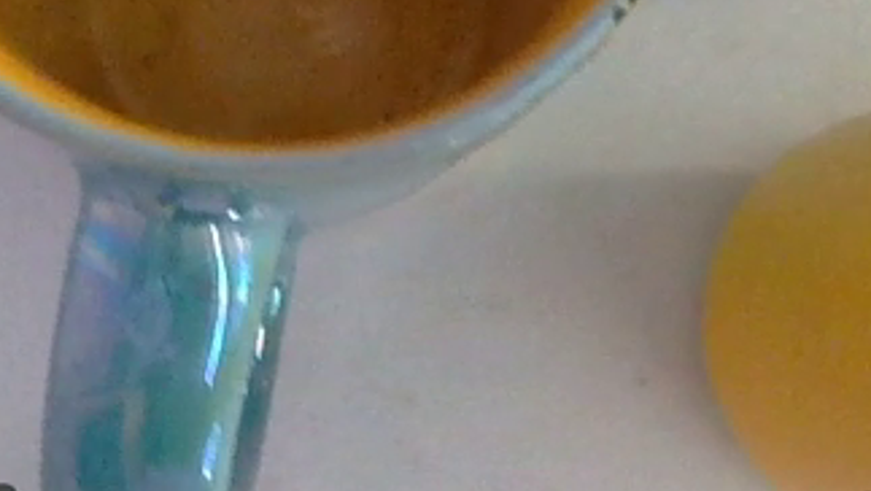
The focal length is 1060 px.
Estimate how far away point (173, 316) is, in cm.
9.9
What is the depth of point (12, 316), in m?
0.20
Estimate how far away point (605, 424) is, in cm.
20.3
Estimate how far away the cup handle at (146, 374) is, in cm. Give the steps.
True size ≈ 2.2 cm
Edge pixels: (52, 358), (270, 395)
Size in the image = √((270 − 52)² + (395 − 358)²) = 221 px
Distance = focal length × true size / size in the image = 1060 × 2.2 / 221 = 10.6 cm
